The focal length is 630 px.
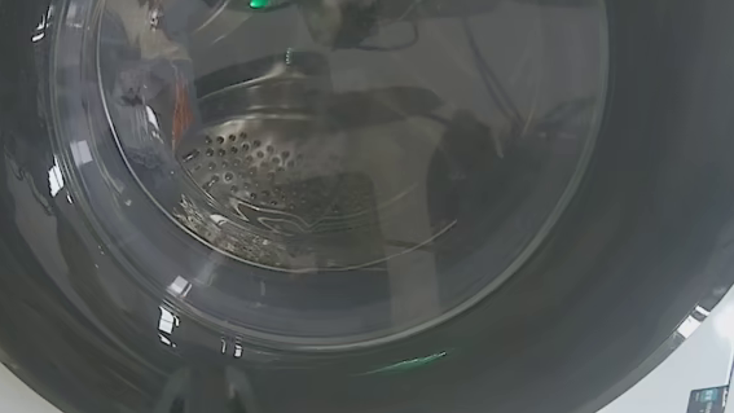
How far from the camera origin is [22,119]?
33.1cm

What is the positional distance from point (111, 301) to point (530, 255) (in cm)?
25.6

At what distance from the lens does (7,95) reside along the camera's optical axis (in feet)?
1.049

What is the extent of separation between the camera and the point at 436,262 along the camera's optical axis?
41.7cm

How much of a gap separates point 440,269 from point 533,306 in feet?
0.192

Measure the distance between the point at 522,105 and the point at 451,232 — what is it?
8.2 cm

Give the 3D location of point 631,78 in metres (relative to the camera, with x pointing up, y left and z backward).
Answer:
(0.061, -0.128, -0.361)

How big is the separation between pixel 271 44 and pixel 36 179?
0.157 m

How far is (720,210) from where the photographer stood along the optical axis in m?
0.356

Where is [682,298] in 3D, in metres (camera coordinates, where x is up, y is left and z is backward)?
(-0.052, -0.167, -0.374)

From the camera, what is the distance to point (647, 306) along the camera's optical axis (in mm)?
381

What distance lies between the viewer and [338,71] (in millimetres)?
391

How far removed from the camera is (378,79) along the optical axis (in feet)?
1.290

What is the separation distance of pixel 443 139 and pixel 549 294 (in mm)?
110

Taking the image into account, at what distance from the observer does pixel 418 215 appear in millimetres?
417

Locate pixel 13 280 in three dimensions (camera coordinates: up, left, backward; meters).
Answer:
(-0.040, 0.204, -0.334)

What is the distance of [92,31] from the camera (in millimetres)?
359

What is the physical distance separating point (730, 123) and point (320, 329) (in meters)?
0.243
